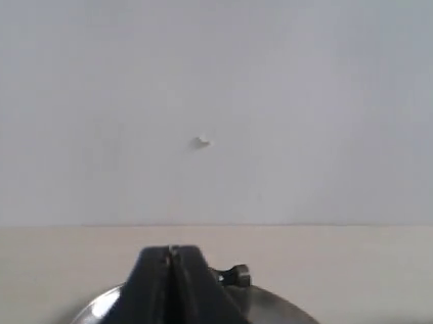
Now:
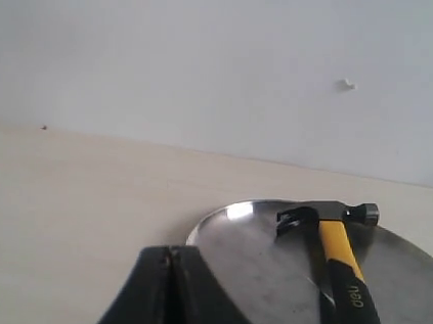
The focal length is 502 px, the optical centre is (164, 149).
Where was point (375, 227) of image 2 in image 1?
[250, 287]
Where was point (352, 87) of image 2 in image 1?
[208, 143]
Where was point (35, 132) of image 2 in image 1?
out of view
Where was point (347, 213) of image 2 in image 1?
[220, 278]
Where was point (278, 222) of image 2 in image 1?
hidden
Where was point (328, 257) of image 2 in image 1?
out of view
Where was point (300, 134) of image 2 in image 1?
[169, 193]
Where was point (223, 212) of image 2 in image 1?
[97, 303]
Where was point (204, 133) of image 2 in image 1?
[71, 206]
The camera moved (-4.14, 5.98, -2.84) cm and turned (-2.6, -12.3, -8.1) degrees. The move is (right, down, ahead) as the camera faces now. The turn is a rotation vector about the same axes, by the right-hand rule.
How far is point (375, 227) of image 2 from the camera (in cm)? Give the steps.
In image 1: (250, 287)
Lens distortion: small
Without the rotation = (250, 287) rotated by (2.6, 12.3, 8.1) degrees = (345, 289)
Disparity in y = 289 - 227 = 62 px
Pixels from centre = 289 - 149 = 140 px
Depth = (focal length * move down - pixels from centre * move ahead) / disparity = (502 * 5.98 - 140 * (-2.84)) / 62 = (3001.96 - (-397.6)) / 62 = 3399.56 / 62 = 54.8 cm
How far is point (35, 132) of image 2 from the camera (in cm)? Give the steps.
In image 1: out of view, so can't triangulate
Depth by eye ~ 71.7 cm
